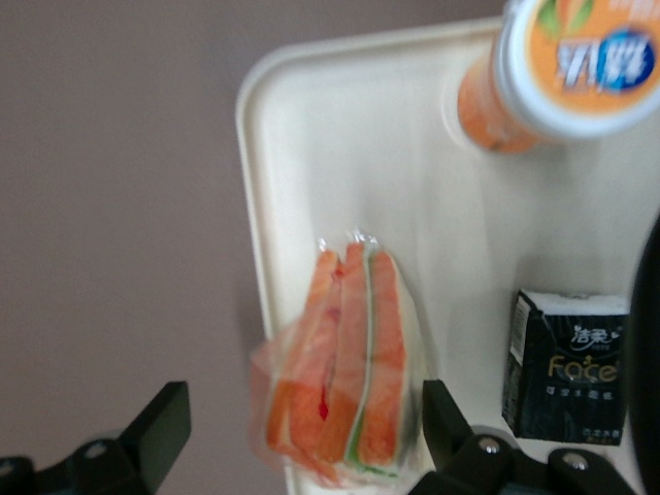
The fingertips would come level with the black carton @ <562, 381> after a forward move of 3.4 cm.
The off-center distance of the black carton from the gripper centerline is 12.0 cm right.
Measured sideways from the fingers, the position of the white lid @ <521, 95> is 6.8 cm right.
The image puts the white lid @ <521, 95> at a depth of 12.3 cm.
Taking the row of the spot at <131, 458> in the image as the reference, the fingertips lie above it.
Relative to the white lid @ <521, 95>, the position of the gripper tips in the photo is lower.
